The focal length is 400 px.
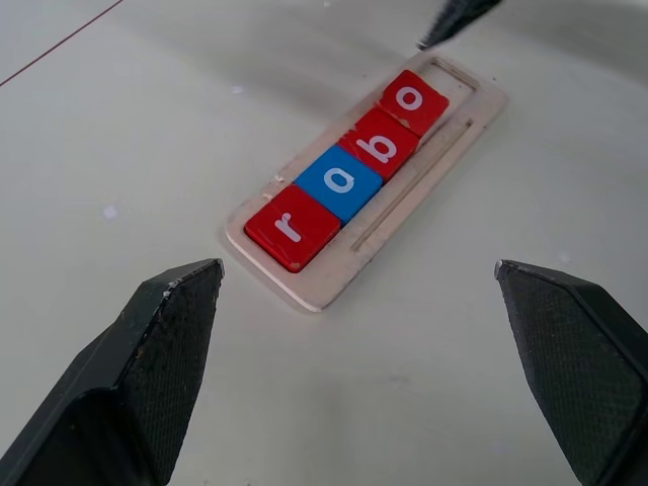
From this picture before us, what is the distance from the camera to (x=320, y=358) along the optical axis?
0.501ft

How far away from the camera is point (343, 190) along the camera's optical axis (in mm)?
184

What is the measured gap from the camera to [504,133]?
0.694 ft

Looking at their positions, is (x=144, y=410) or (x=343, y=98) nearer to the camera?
(x=144, y=410)

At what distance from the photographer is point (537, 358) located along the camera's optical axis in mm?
84

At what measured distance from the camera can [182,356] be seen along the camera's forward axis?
7.6 centimetres

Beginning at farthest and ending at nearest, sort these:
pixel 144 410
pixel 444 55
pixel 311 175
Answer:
pixel 444 55, pixel 311 175, pixel 144 410

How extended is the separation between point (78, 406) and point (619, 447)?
7.9 centimetres

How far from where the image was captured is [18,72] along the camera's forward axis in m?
0.20

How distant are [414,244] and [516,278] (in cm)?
8.8

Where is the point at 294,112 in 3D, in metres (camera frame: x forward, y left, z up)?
(0.209, 0.015, 0.069)

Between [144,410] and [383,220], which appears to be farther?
[383,220]

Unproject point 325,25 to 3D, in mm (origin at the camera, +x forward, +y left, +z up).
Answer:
(241, -1, 134)

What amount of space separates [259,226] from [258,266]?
0.02 m

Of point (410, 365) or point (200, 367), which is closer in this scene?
point (200, 367)

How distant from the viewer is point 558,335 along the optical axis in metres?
0.07

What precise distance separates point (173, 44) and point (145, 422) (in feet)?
0.72

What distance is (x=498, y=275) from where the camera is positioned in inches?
3.88

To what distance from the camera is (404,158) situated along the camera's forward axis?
0.19 m

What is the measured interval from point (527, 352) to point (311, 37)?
0.21 metres

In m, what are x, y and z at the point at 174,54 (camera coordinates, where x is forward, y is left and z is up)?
(0.218, 0.082, 0.105)

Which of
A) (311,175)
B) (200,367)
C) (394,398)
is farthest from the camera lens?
(311,175)

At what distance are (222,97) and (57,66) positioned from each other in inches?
3.48
